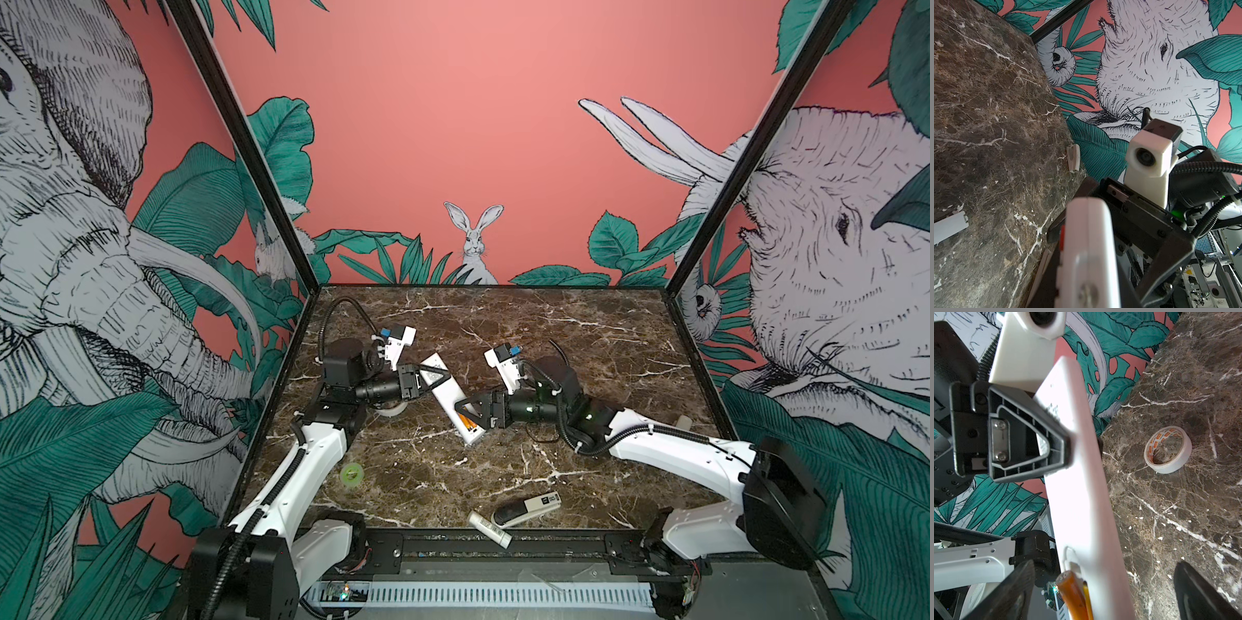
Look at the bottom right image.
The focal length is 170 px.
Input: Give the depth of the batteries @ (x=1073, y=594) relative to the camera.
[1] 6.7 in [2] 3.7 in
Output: 2
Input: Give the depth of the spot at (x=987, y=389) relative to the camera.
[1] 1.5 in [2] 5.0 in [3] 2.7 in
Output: 2
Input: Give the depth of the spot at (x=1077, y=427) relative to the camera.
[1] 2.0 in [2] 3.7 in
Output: 2
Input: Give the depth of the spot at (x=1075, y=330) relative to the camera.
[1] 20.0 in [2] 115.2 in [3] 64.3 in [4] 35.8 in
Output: 1
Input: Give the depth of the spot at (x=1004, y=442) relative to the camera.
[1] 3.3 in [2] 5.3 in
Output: 2
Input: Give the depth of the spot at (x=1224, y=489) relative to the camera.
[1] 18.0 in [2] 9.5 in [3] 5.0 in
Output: 2
